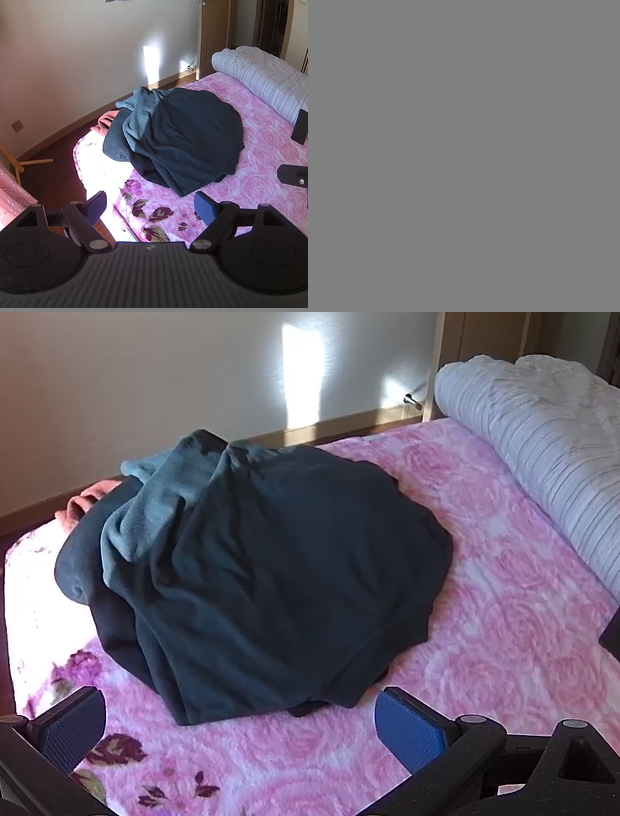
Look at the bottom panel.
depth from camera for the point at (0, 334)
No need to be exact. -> 102 cm
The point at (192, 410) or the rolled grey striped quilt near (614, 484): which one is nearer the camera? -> the rolled grey striped quilt near (614, 484)
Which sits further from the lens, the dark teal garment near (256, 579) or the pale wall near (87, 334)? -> the pale wall
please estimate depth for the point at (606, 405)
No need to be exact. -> 77 cm
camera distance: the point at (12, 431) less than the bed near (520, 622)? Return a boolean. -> false
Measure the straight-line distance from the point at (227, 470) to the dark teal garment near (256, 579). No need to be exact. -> 19 cm
